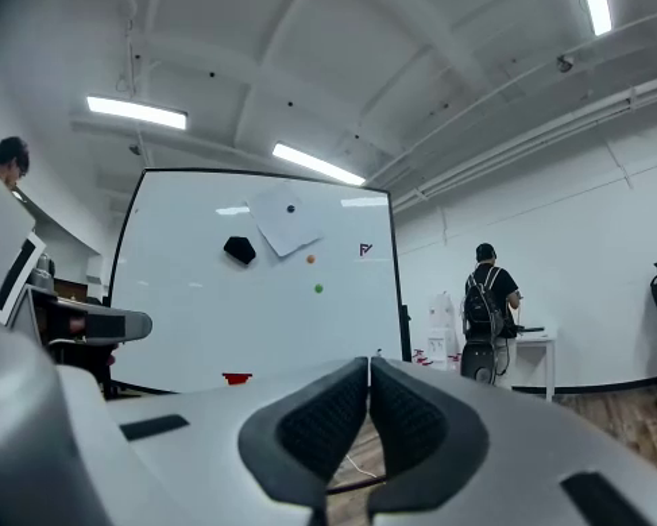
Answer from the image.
the spot at pixel x=373, y=290 vs the spot at pixel x=263, y=118 closest ... The spot at pixel x=373, y=290.
sensor-to-spot at pixel x=339, y=91 distance ... 2.28 m.
the spot at pixel x=225, y=161 depth from viewpoint ... 3.53 m.
closer to viewer the spot at pixel x=462, y=254 vs the spot at pixel x=219, y=374 ... The spot at pixel x=219, y=374.
the spot at pixel x=339, y=146 / the spot at pixel x=462, y=254 distance ... 2.75 m.
depth reading for the spot at pixel x=339, y=146 ... 3.27 m.
